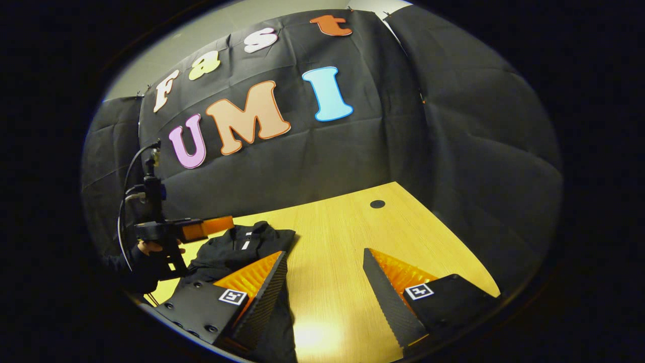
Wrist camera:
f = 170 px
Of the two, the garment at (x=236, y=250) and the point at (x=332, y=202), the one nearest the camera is the garment at (x=236, y=250).
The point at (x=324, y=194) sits 0.776 metres from the camera.
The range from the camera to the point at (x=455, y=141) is 0.570 metres.
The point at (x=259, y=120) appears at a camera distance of 0.666 metres.
